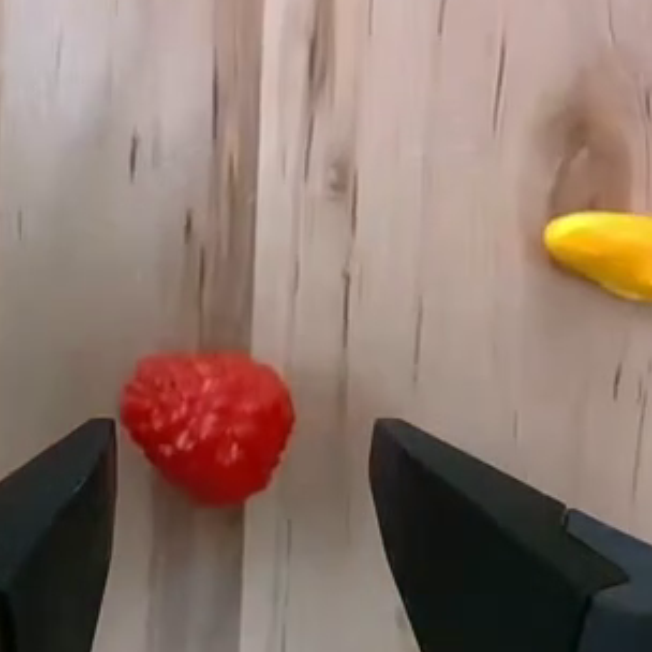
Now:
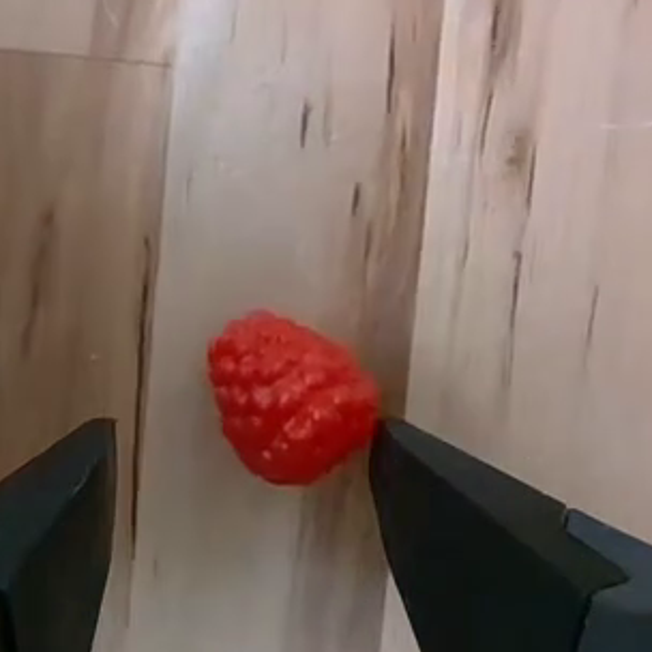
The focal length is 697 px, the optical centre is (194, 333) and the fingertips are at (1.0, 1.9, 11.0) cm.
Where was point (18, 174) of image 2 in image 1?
out of view
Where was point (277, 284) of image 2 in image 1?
[116, 315]
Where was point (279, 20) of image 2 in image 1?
[104, 56]
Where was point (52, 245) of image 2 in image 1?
out of view
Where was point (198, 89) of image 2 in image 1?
[24, 126]
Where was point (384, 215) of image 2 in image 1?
[217, 242]
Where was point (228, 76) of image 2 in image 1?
[54, 112]
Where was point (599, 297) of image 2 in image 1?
[424, 313]
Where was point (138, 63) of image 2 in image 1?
out of view
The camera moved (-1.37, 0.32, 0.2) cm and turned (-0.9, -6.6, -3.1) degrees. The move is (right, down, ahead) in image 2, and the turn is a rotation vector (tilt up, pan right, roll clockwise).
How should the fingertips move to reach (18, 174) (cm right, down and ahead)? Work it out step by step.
Same point in image 1: out of view, so can't triangulate
Estimated depth ~ 11.6 cm
Right of the camera = (x - centre x) * depth / focal length = (18 - 194) * 11.6 / 697 = -2.9 cm
Down from the camera = (y - centre y) * depth / focal length = (174 - 333) * 11.6 / 697 = -2.6 cm
From the fingertips = (right, down, depth) - fingertips = (-2.9, -2.6, 11.6) - (1.0, 1.9, 11.0) = (-3.9, -4.5, 0.6) cm
Between the fingers? no
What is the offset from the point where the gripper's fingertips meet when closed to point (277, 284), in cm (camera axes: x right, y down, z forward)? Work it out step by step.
Same point in image 1: (116, 315)
Lens distortion: small
Without the rotation = (116, 315) rotated by (0.9, 6.6, 3.1) degrees = (198, 302)
Disparity in x = 198 - 277 = -79 px
Pixels from centre = 198 - 194 = 4 px
Depth = (focal length * move right - pixels from centre * move ahead) / disparity = (697 * (-1.37) - 4 * 0.2) / (-79) = (-954.89 - 0.8) / (-79) = -955.69 / (-79) = 12.1 cm
Right of the camera = (x - centre x) * depth / focal length = (277 - 194) * 12.1 / 697 = 1.4 cm
Down from the camera = (y - centre y) * depth / focal length = (284 - 333) * 12.1 / 697 = -0.9 cm
From the fingertips = (right, down, depth) - fingertips = (1.4, -0.9, 12.1) - (1.0, 1.9, 11.0) = (0.4, -2.8, 1.1) cm
Between the fingers? no
